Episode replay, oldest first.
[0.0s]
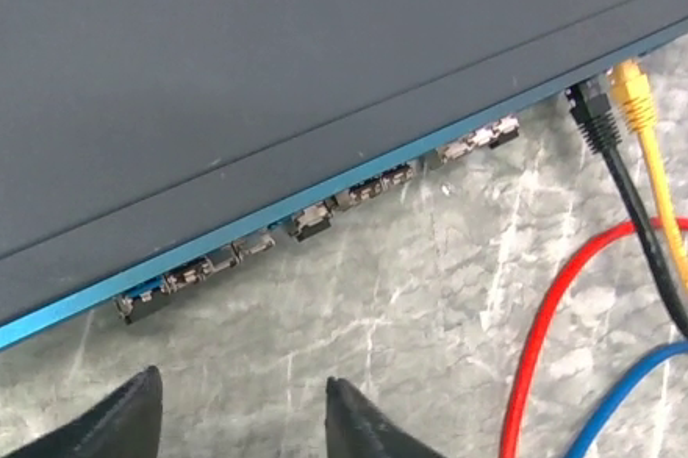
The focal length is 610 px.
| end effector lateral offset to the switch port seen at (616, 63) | 142 millimeters to the right |
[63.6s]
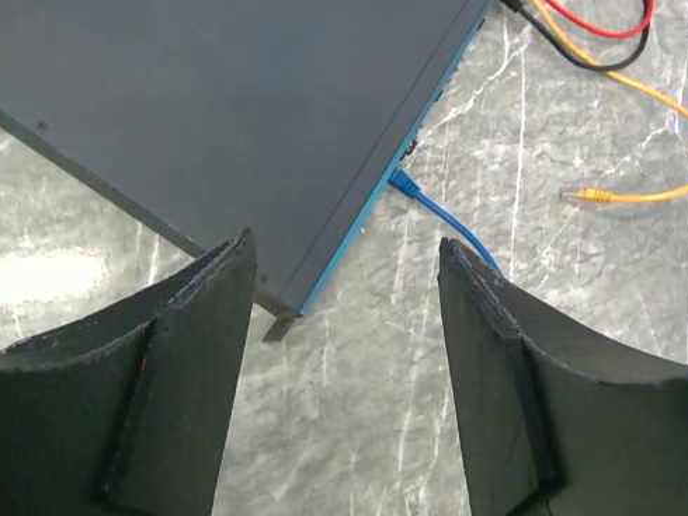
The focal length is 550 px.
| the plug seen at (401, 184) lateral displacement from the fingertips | 29 millimeters to the right |
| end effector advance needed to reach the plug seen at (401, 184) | 189 millimeters |
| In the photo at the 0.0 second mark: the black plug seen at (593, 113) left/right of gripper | right |
